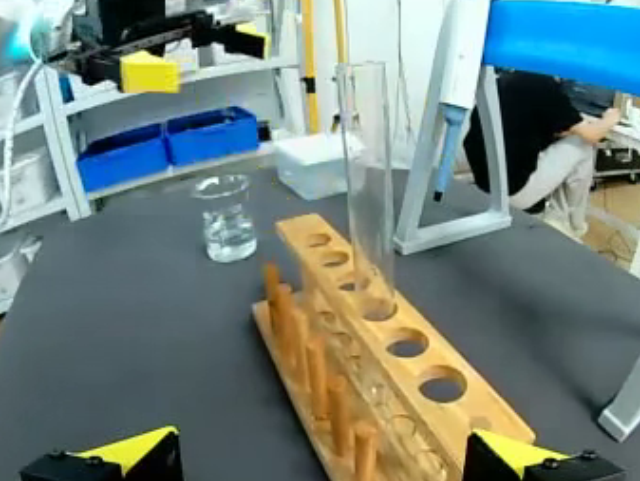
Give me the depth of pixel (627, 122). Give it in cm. That's 143.4 centimetres.
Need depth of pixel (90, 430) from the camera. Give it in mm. Somewhere near 238 millimetres.
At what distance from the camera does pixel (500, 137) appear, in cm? That's 41.0 centimetres.
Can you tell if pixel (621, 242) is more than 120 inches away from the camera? No
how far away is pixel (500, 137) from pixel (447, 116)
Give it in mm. I get 125 millimetres.
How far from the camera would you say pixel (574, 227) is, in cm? 164.1 centimetres or so.
